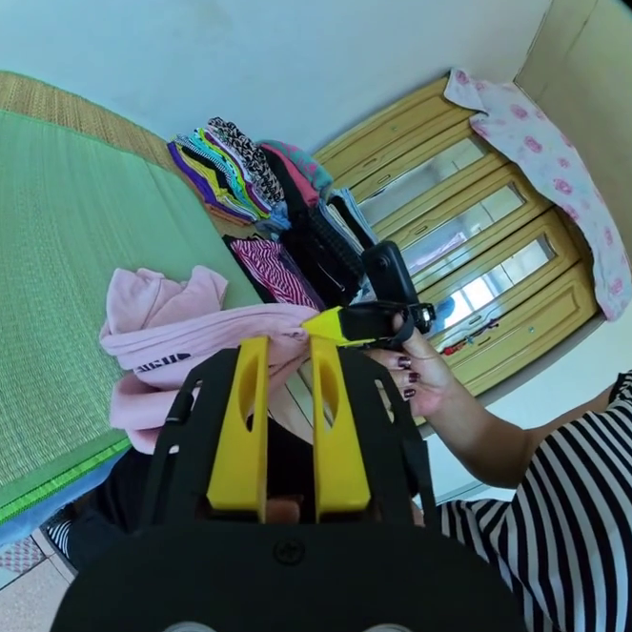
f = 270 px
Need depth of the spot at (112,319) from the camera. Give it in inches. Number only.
12.5
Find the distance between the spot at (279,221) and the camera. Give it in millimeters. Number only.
1365
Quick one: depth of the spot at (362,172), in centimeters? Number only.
164.8
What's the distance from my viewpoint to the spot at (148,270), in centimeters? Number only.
44.7
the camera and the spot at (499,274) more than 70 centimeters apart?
Yes.
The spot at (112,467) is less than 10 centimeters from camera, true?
No.
